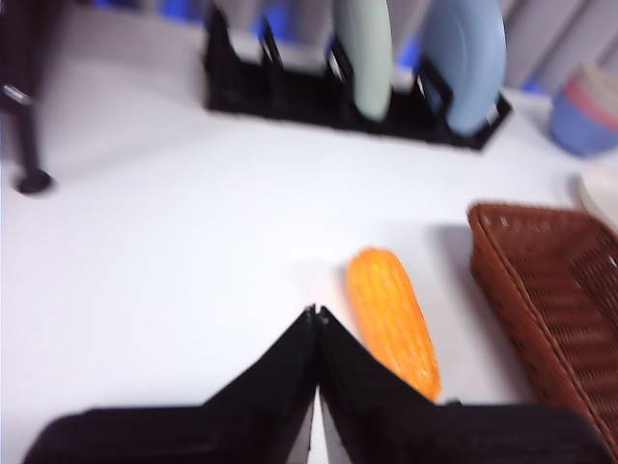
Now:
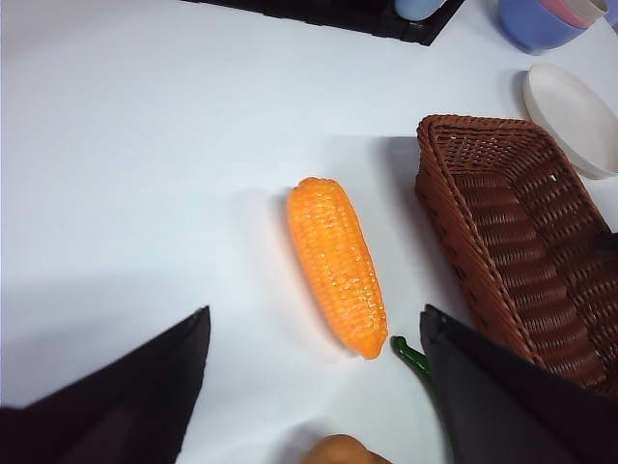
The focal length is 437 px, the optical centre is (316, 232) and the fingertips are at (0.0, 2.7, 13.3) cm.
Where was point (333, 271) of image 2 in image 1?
[388, 325]
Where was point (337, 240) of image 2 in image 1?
[391, 299]
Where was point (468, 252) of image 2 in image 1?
[523, 319]
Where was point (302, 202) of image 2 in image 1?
[359, 266]
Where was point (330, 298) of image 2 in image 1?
[385, 349]
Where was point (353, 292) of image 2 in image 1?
[407, 344]
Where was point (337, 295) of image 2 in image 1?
[391, 346]
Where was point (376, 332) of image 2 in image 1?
[429, 384]
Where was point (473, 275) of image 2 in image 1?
[531, 346]
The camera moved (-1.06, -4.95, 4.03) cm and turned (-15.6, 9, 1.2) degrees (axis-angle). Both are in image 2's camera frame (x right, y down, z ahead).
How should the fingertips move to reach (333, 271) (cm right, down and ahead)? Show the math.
Match in image 1: (388, 325)
Lens distortion: small
With the camera's turn undone = (388, 325) rotated by (15.6, -9, -1.2) degrees = (318, 203)
Disparity in y = 203 - 271 = -68 px
Pixels from centre = 203 - 232 = -29 px
Depth = (focal length * move down - pixels from centre * move ahead) / disparity = (437 * (-4.95) - (-29) * 4.03) / (-68) = (-2163.15 - (-116.87)) / (-68) = -2046.28 / (-68) = 30.1 cm
Right of the camera = (x - centre x) * depth / focal length = (333 - 316) * 30.1 / 437 = 1.2 cm
Down from the camera = (y - centre y) * depth / focal length = (271 - 232) * 30.1 / 437 = 2.7 cm
From the fingertips = (right, down, depth) - fingertips = (1.2, 2.7, 30.1) - (0.0, 2.7, 13.3) = (1.2, 0.0, 16.8) cm
Between the fingers? no
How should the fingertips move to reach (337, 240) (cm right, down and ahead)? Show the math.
Match in image 1: (391, 299)
Lens distortion: small
With the camera's turn undone = (391, 299) rotated by (15.6, -9, -1.2) degrees = (321, 178)
Disparity in y = 178 - 240 = -62 px
Pixels from centre = 178 - 232 = -54 px
Depth = (focal length * move down - pixels from centre * move ahead) / disparity = (437 * (-4.95) - (-54) * 4.03) / (-62) = (-2163.15 - (-217.62)) / (-62) = -1945.53 / (-62) = 31.4 cm
Right of the camera = (x - centre x) * depth / focal length = (337 - 316) * 31.4 / 437 = 1.5 cm
Down from the camera = (y - centre y) * depth / focal length = (240 - 232) * 31.4 / 437 = 0.6 cm
From the fingertips = (right, down, depth) - fingertips = (1.5, 0.6, 31.4) - (0.0, 2.7, 13.3) = (1.5, -2.1, 18.1) cm
Between the fingers? no
